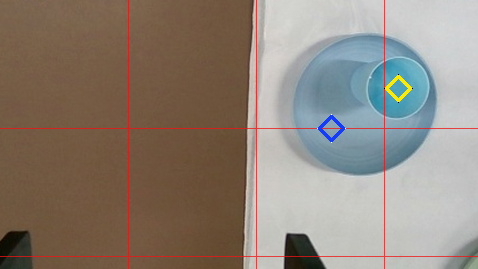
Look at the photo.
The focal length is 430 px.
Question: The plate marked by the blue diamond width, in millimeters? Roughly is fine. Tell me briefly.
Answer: 195 millimetres or so.

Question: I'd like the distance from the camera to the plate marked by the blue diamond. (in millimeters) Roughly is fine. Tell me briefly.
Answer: About 610 millimetres.

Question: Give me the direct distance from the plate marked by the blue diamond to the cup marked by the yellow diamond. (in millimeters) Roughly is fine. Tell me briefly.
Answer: Looks like 102 millimetres.

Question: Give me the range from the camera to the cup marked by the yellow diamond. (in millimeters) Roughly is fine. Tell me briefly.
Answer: The depth is 568 millimetres.

